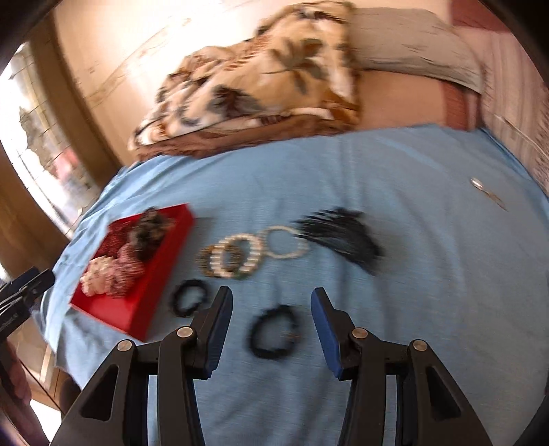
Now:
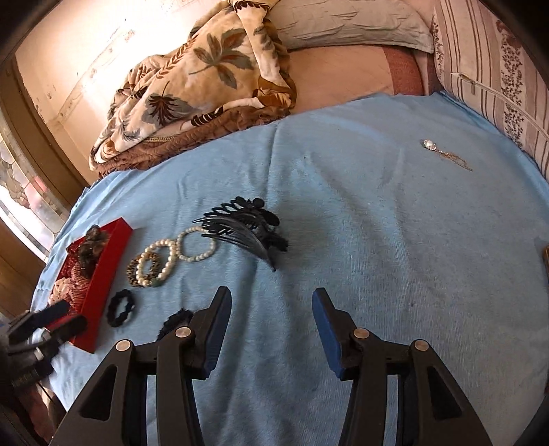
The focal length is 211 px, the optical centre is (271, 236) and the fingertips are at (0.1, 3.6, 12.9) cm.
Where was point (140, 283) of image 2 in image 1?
[217, 274]
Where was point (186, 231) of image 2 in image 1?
[270, 228]
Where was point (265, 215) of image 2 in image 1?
[362, 226]
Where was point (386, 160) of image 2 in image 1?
[445, 192]
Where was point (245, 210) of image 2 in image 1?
[347, 220]
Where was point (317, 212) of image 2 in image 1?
[399, 230]
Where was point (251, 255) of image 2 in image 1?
[344, 260]
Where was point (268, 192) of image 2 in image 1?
[353, 205]
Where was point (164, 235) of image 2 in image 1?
[239, 228]
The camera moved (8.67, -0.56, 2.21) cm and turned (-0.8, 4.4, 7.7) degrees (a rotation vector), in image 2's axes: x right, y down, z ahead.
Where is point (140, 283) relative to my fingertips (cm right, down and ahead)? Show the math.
Match in image 1: (217, 274)
Lens distortion: too large to triangulate
Depth by eye ≈ 22.0 cm
Right of the camera ≈ -16.2 cm
Down from the camera ≈ 5.8 cm
From the fingertips = (right, down, depth) - fingertips = (-16.2, 5.8, 22.0) - (0.1, 3.6, 12.9) = (-16.3, 2.2, 9.1) cm
Would closing now pinch that exact spot? no
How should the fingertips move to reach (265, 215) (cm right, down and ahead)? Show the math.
Match in image 1: (362, 226)
Lens distortion: too large to triangulate
Depth by eye ≈ 20.3 cm
Right of the camera = (x - centre x) * depth / focal length = (265 - 271) * 20.3 / 211 = -0.6 cm
Down from the camera = (y - centre y) * depth / focal length = (215 - 236) * 20.3 / 211 = -2.0 cm
From the fingertips = (right, down, depth) - fingertips = (-0.6, -2.0, 20.3) - (0.1, 3.6, 12.9) = (-0.7, -5.6, 7.4) cm
Would closing now pinch that exact spot? no
